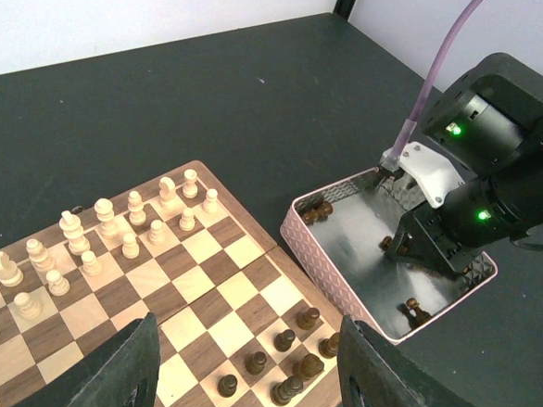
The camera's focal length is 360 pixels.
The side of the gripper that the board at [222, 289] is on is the left.
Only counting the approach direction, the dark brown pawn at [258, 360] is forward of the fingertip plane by 13.6 centimeters.
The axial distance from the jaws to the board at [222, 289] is 20.5 centimeters.
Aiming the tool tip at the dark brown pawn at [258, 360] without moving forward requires 0.5 centimeters to the right and 15.6 centimeters down.
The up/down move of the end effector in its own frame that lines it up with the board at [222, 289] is 14.0 centimeters down.
